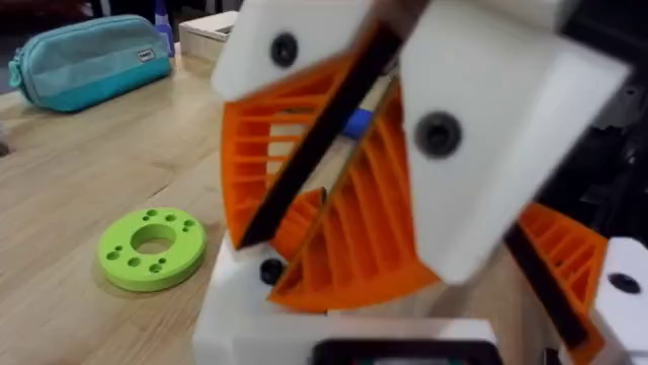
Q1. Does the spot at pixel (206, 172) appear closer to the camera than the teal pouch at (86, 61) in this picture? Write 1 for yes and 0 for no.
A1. 1

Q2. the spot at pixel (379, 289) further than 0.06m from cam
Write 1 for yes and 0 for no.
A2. 1

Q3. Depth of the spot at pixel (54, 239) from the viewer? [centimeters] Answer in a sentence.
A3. The depth of the spot at pixel (54, 239) is 34.3cm.

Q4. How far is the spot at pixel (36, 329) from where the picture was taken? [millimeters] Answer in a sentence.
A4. Seen from the camera, the spot at pixel (36, 329) lies at a depth of 276mm.

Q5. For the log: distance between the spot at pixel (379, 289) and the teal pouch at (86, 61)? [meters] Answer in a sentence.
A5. The 3D distance between the spot at pixel (379, 289) and the teal pouch at (86, 61) comes to 0.579m.

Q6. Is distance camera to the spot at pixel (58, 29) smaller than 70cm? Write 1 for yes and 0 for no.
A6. 1

